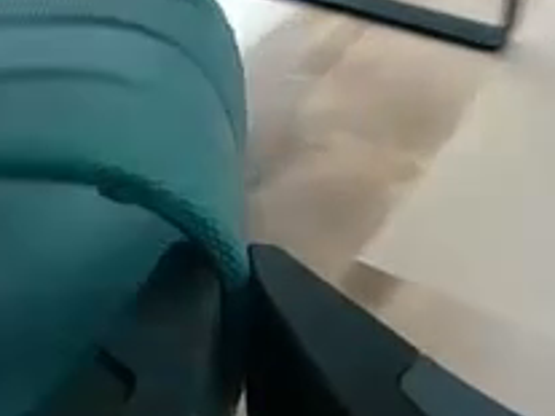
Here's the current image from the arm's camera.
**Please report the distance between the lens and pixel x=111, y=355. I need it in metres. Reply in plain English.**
Pixel x=111, y=355 sits 0.074 m from the camera.

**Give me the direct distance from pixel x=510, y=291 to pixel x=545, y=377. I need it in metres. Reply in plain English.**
The distance from pixel x=510, y=291 to pixel x=545, y=377 is 0.019 m.

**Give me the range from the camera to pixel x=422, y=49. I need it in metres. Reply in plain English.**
From where the picture was taken, pixel x=422, y=49 is about 0.230 m away.

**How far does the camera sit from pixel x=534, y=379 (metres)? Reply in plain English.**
The estimated depth of pixel x=534, y=379 from the camera is 0.155 m.

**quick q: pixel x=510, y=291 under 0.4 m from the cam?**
yes

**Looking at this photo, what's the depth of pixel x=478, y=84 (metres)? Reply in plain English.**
From the look of it, pixel x=478, y=84 is 0.219 m from the camera.

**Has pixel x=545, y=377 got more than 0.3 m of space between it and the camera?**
no

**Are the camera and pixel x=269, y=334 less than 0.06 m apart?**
no

